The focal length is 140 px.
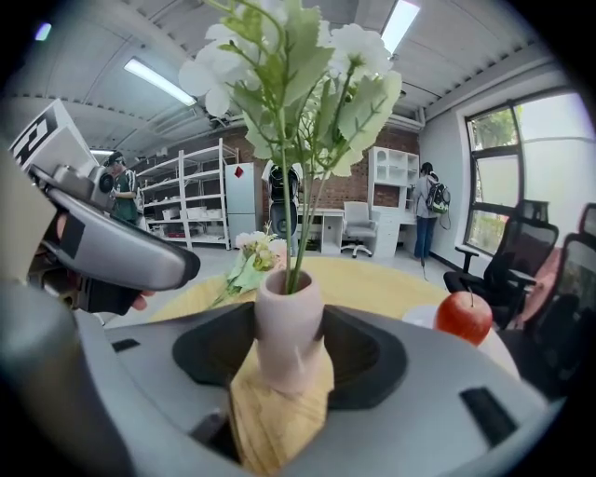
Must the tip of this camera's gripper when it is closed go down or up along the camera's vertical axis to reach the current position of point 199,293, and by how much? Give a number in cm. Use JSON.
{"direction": "down", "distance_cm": 6.9}

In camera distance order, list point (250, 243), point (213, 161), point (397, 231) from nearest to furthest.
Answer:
point (250, 243)
point (397, 231)
point (213, 161)

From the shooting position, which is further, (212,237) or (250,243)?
(212,237)

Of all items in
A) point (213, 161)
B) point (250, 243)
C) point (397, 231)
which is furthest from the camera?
point (213, 161)

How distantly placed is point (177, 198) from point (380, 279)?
11.398 ft

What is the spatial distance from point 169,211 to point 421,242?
16.090 feet

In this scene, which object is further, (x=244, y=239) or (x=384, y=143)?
(x=384, y=143)

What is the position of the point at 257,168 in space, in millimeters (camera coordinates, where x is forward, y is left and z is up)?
(2270, 594, 1214)

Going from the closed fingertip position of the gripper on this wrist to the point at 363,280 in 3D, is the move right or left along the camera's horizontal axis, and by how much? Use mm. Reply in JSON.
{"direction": "right", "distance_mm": 180}

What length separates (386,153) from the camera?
1.99 metres

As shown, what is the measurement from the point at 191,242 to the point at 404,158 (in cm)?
449.0

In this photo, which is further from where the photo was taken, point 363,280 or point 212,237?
point 212,237

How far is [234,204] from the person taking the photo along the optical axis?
89.93 inches

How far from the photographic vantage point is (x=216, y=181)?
271.9 cm

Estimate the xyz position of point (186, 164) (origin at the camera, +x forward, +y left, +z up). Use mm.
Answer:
(2514, 2347, 1648)

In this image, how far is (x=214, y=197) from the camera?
7.471 feet

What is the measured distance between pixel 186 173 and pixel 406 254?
4934 millimetres

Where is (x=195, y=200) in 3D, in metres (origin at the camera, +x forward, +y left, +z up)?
(2.846, 2.237, 0.864)

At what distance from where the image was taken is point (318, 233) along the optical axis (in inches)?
103.84

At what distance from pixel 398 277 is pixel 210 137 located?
3.82 metres

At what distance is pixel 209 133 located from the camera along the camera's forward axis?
95.43 inches

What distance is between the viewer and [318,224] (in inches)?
102.49

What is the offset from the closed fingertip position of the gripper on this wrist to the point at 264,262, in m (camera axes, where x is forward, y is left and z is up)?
(0.181, 0.049, 0.003)

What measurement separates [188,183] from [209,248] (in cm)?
159.0

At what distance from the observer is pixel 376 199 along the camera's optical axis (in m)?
2.43

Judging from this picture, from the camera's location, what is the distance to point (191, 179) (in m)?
2.33

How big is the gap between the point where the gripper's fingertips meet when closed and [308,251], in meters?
2.31
